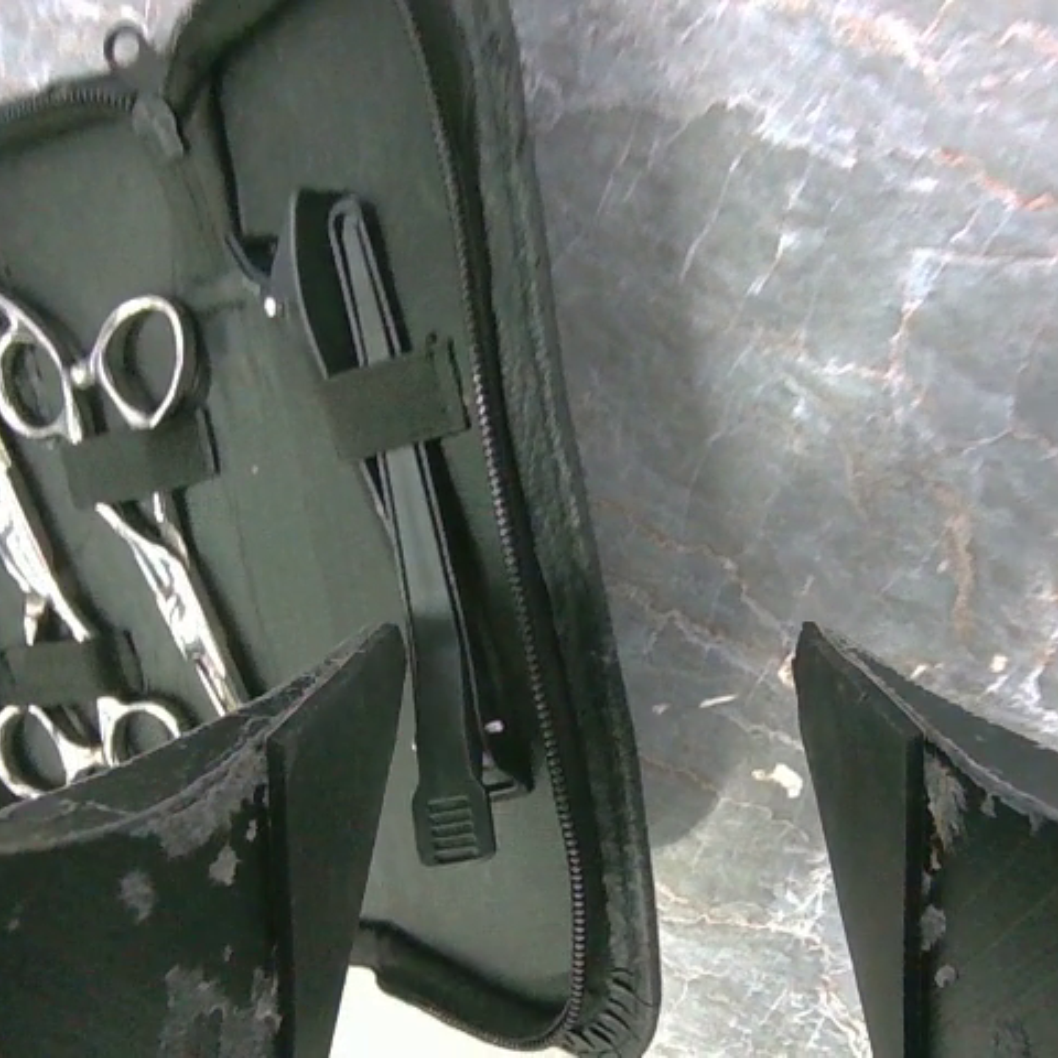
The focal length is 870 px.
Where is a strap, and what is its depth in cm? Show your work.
Pixel: (117, 463)
Edges: (132, 430), (147, 494)
Apparent size = sqrt((147 - 132)^2 + (494 - 430)^2) = 66 px
True size: about 1.5 cm
Distance = focal length * true size / apparent size = 870 * 1.5 / 66 = 19.8 cm
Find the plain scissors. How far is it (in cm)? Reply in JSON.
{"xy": [162, 556], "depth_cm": 20.8}
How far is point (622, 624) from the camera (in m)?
0.193
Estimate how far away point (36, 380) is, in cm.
20.7
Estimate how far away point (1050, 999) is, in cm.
6.9
